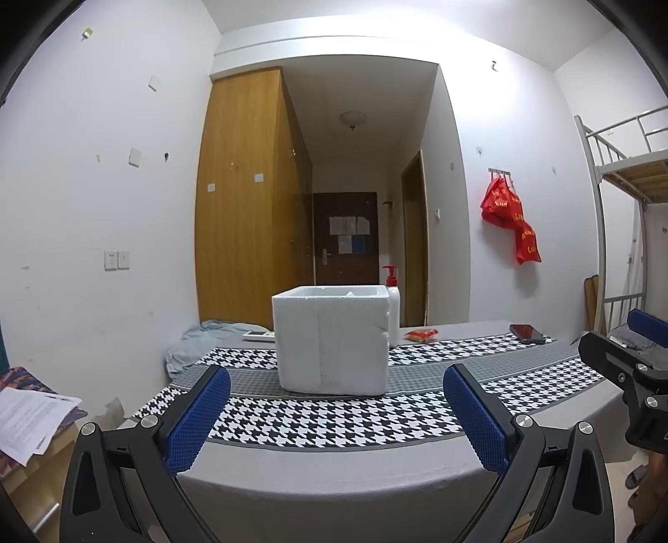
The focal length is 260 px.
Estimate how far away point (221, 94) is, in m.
1.452
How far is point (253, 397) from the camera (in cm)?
38.3
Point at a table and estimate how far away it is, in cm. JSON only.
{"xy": [334, 472], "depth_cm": 22.1}
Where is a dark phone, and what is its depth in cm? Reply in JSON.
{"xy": [527, 333], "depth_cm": 56.5}
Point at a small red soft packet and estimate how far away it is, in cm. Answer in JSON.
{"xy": [422, 334], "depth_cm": 63.3}
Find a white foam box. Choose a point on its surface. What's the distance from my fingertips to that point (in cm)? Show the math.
Where the fingertips would meet: pixel (335, 357), depth ≈ 13.1 cm
White foam box: pixel (332, 341), depth ≈ 38.0 cm
Ahead = object depth - fingertip depth = 38.0 - 13.1 = 24.9 cm
Right of the fingertips ≈ -0.5 cm
Down from the fingertips ≈ 4.0 cm
Distance = √(ahead² + right² + down²) = √(24.9² + (-0.5)² + 4.0²) = 25.2 cm
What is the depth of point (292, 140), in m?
2.112
